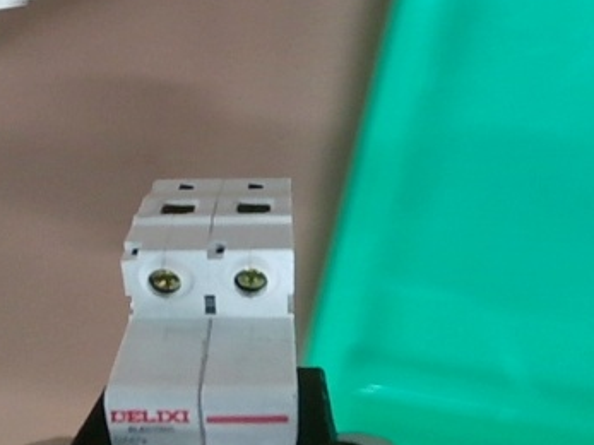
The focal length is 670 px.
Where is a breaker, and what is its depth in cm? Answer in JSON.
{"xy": [199, 399], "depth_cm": 12.3}
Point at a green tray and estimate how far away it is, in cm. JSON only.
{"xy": [560, 296], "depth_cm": 30.2}
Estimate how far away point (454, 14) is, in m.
0.256
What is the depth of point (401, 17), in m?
0.234
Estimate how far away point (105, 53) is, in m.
0.274
